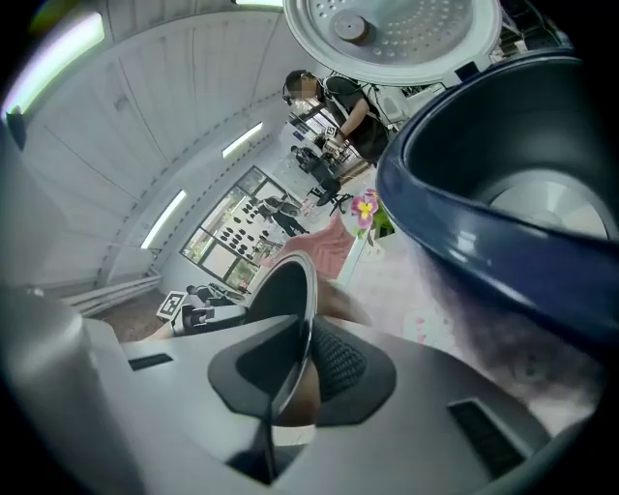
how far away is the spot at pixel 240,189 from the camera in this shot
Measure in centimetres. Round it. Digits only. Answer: 409
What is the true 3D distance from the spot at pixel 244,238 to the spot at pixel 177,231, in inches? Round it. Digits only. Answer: 77
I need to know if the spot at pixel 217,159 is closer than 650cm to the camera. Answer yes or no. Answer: yes
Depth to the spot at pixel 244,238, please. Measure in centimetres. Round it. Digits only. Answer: 422
